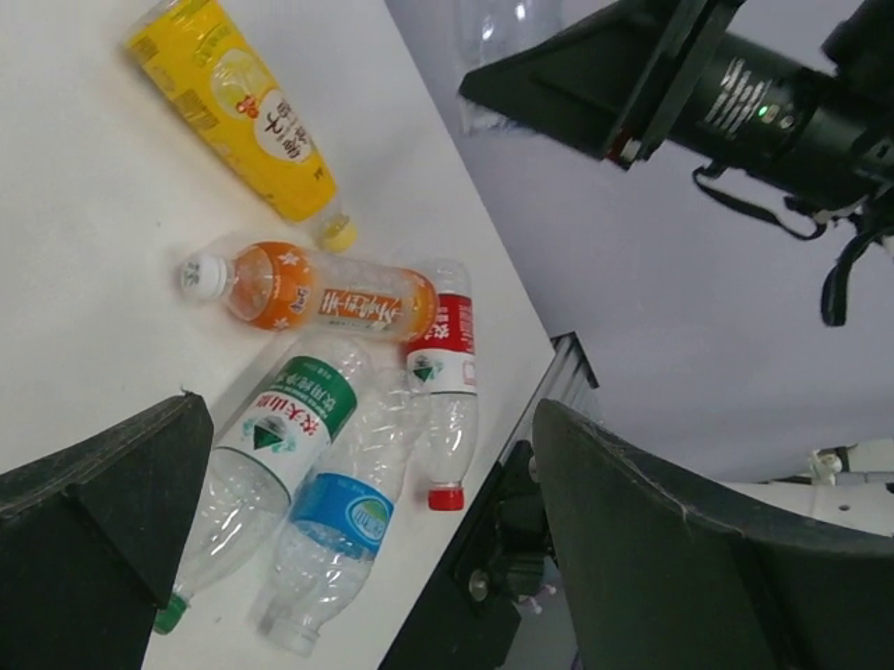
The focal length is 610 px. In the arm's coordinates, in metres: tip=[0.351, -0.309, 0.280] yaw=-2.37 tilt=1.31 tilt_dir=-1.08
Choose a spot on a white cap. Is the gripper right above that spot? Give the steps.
White cap: pixel (204, 268)
Going straight down, the gripper lands at: (28, 469)
Error right in the picture ≈ 0.068 m
Error up in the picture ≈ 0.129 m
Picture right, in the arm's axes = (cos(yaw), sin(yaw)) = (cos(-2.37), sin(-2.37)) = (-0.717, -0.697)
Picture up, in the arm's axes = (-sin(yaw), cos(yaw)) = (0.697, -0.717)
Move = error right * picture right + error up * picture up = 0.068 * (-0.717, -0.697) + 0.129 * (0.697, -0.717) = (0.041, -0.140) m
New position = tip + move = (0.351, -0.309) + (0.041, -0.140) = (0.392, -0.449) m
Length of the move = sqrt(0.041^2 + (-0.140)^2) = 0.146 m
Lined up (within 0.02 m)? 0.146 >= 0.02, so no
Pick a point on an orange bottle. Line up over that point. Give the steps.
Orange bottle: pixel (287, 286)
Going straight down, the gripper lands at: (28, 469)
Error right in the picture ≈ 0.121 m
Error up in the picture ≈ 0.127 m
Picture right, in the arm's axes = (cos(yaw), sin(yaw)) = (cos(-2.37), sin(-2.37)) = (-0.717, -0.697)
Picture up, in the arm's axes = (-sin(yaw), cos(yaw)) = (0.697, -0.717)
Move = error right * picture right + error up * picture up = 0.121 * (-0.717, -0.697) + 0.127 * (0.697, -0.717) = (0.002, -0.175) m
New position = tip + move = (0.351, -0.309) + (0.002, -0.175) = (0.353, -0.484) m
Length of the move = sqrt(0.002^2 + (-0.175)^2) = 0.175 m
Already lined up (within 0.02 m)? 0.175 >= 0.02, so no
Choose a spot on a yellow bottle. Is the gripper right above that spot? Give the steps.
Yellow bottle: pixel (193, 52)
Going straight down, the gripper lands at: (28, 469)
Error right in the picture ≈ 0.034 m
Error up in the picture ≈ 0.263 m
Picture right, in the arm's axes = (cos(yaw), sin(yaw)) = (cos(-2.37), sin(-2.37)) = (-0.717, -0.697)
Picture up, in the arm's axes = (-sin(yaw), cos(yaw)) = (0.697, -0.717)
Move = error right * picture right + error up * picture up = 0.034 * (-0.717, -0.697) + 0.263 * (0.697, -0.717) = (0.159, -0.212) m
New position = tip + move = (0.351, -0.309) + (0.159, -0.212) = (0.510, -0.521) m
Length of the move = sqrt(0.159^2 + (-0.212)^2) = 0.265 m
Lined up (within 0.02 m)? 0.265 >= 0.02, so no
